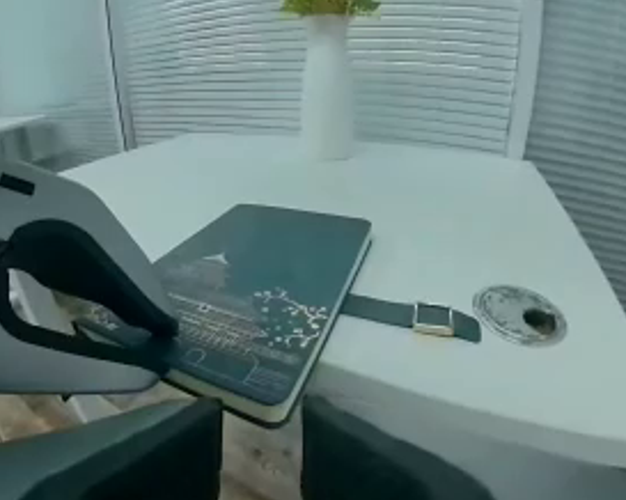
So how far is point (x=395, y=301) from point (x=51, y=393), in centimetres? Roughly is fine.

Straight line: 20 cm.

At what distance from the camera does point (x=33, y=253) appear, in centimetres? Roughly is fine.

Maybe 13 cm.

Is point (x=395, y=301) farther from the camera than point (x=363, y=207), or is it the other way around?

I'd go with point (x=363, y=207).

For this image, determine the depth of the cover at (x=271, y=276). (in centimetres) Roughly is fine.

Approximately 21 cm.

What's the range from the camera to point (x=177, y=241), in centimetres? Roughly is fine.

Somewhere near 30 cm.

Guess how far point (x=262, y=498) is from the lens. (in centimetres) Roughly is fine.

It's 72 cm away.

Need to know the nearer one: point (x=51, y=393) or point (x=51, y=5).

The closer one is point (x=51, y=393).

